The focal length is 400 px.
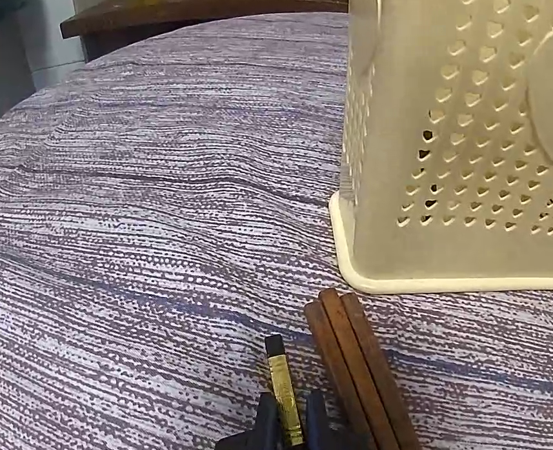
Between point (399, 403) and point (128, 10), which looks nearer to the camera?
point (399, 403)

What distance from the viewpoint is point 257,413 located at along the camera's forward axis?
0.10m

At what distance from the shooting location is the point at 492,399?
0.12 m

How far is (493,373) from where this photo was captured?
4.96 inches

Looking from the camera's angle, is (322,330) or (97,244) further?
(97,244)

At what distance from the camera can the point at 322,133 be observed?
239mm

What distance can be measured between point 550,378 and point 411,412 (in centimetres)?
6.5

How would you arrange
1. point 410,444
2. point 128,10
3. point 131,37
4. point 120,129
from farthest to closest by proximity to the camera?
point 131,37 > point 128,10 > point 120,129 > point 410,444

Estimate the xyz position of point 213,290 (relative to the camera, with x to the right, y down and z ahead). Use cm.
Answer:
(-2.5, 2.5, 15.5)

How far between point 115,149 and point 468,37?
0.696 ft

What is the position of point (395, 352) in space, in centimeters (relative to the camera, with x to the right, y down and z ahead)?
(4.4, 4.5, 13.4)

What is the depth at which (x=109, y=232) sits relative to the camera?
0.592 feet

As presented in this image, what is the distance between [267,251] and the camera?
169 millimetres

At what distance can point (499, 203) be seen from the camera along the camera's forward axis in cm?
12.3

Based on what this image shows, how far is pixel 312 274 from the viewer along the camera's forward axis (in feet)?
0.53

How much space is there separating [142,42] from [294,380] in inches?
16.42

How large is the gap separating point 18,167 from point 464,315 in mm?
279

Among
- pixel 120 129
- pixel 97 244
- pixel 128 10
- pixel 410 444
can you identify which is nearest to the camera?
pixel 410 444

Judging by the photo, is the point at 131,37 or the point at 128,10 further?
the point at 131,37

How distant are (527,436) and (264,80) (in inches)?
11.38

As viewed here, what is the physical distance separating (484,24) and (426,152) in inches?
1.73

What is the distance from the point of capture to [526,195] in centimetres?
11.8

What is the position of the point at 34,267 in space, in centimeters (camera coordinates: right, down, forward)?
(-11.7, 1.5, 16.6)
